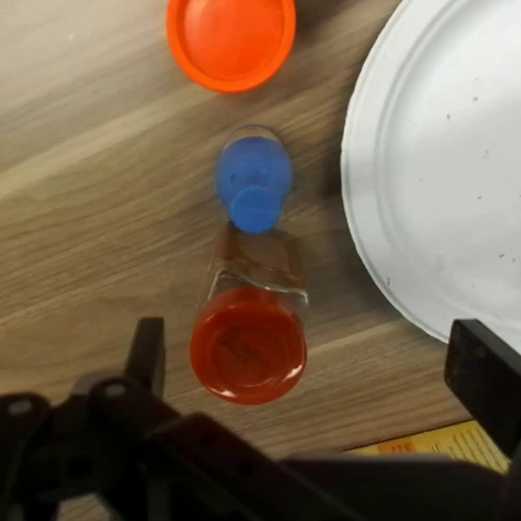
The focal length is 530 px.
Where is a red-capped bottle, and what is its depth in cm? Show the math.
Pixel: (249, 333)
Endpoints: (200, 308), (303, 323)
Size in pixels = sqrt((303 - 200)^2 + (323 - 308)^2) = 104 px
Physical size ≈ 3.8 cm
Depth = focal length * physical size / size in pixels = 530 * 3.8 / 104 = 19.4 cm
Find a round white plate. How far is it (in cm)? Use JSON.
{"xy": [483, 140], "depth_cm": 26.3}
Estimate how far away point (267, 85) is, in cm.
26.4
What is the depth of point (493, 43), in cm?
24.8
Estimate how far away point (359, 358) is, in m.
0.311
